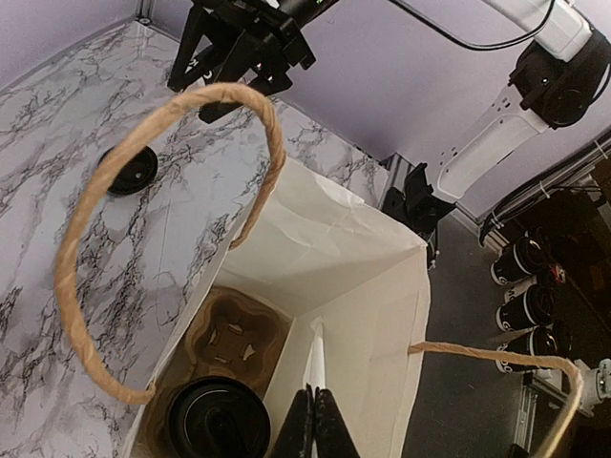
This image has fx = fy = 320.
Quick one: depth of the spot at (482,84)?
0.522m.

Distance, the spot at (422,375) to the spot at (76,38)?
0.943m.

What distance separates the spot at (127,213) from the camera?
0.388m.

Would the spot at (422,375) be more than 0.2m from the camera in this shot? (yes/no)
Yes.

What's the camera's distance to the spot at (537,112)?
0.280m.

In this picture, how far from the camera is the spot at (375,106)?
0.647m.

